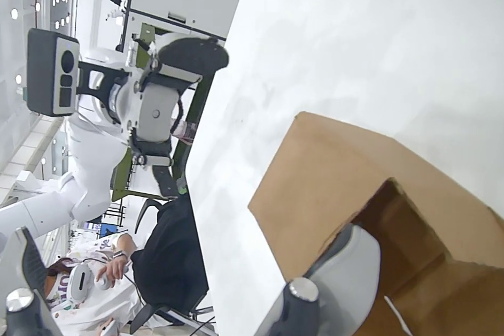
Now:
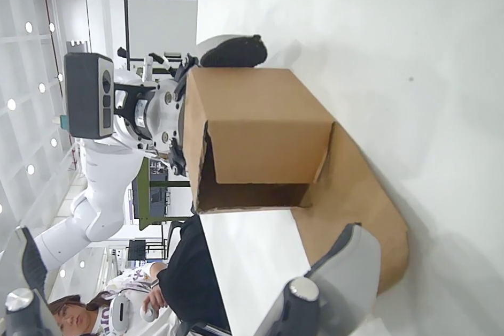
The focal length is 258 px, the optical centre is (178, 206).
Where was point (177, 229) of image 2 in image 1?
[153, 209]
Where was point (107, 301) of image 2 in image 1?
[67, 268]
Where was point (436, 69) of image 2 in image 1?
out of view
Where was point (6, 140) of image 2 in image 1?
out of view
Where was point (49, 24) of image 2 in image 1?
out of view
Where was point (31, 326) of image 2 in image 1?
on the gripper
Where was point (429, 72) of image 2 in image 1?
out of view
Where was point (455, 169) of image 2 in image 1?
out of view
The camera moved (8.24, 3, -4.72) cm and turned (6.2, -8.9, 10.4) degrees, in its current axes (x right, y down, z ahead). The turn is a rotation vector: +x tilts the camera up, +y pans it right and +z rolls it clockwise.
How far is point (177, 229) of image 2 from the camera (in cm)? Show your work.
Same point in image 1: (153, 209)
Lens distortion: small
Corrected for the turn = (153, 209) rotated by (-6.2, 8.9, -10.4) degrees = (196, 238)
Shift in x = 196 - 177 = 19 px
Pixels from centre = 196 - 178 = 18 px
Depth = (focal length · move right - pixels from centre · move ahead) / shift = (258 · 8.24 - 18 · (-4.72)) / 19 = (2125.92 - (-84.96)) / 19 = 2210.88 / 19 = 116.4 cm
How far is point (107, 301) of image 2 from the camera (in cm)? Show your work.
Same point in image 1: (67, 268)
Lens distortion: small
Corrected for the turn = (67, 268) rotated by (-6.2, 8.9, -10.4) degrees = (124, 310)
Shift in x = 124 - 107 = 17 px
Pixels from centre = 124 - 178 = -54 px
Depth = (focal length · move right - pixels from centre · move ahead) / shift = (258 · 8.24 - (-54) · (-4.72)) / 17 = (2125.92 - 254.88) / 17 = 1871.04 / 17 = 110.1 cm
